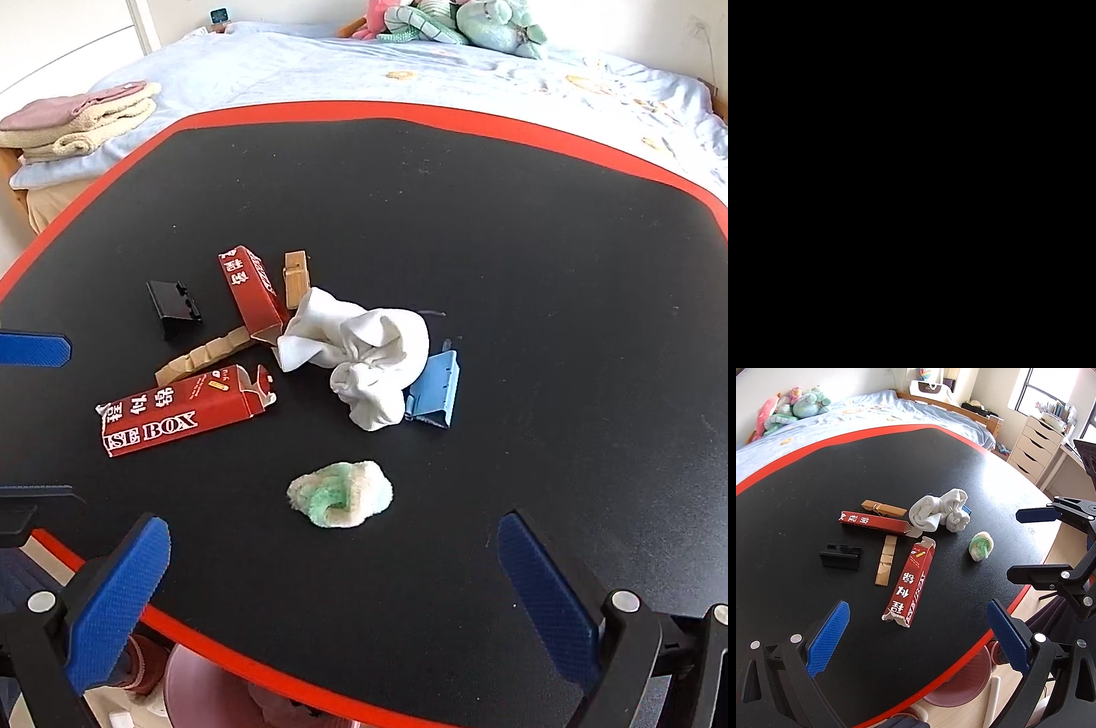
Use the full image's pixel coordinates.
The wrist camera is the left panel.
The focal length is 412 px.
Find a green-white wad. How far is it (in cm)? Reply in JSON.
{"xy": [342, 491], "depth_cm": 14.6}
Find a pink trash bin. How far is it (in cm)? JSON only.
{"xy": [258, 725], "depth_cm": 42.6}
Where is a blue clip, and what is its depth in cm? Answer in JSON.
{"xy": [435, 388], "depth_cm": 16.8}
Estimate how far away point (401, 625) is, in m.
0.13
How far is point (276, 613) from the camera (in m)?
0.14
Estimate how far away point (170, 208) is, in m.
0.31
